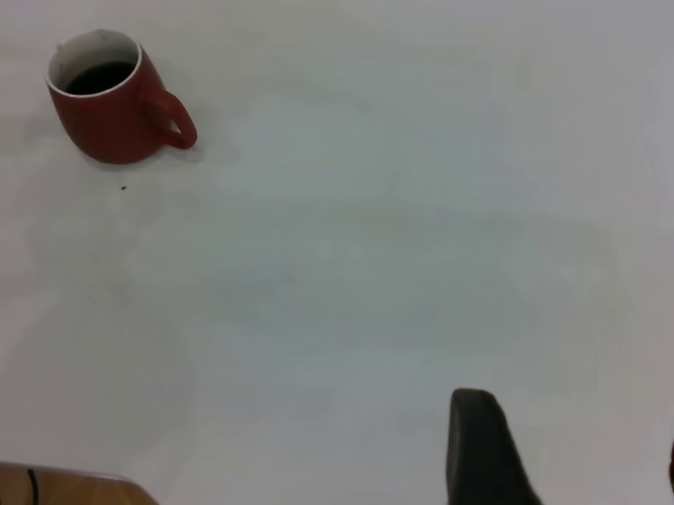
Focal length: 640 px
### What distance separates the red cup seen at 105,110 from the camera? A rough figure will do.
About 466 mm.

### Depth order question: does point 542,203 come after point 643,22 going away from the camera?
Nope.

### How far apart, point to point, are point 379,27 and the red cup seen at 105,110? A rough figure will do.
About 270 mm.

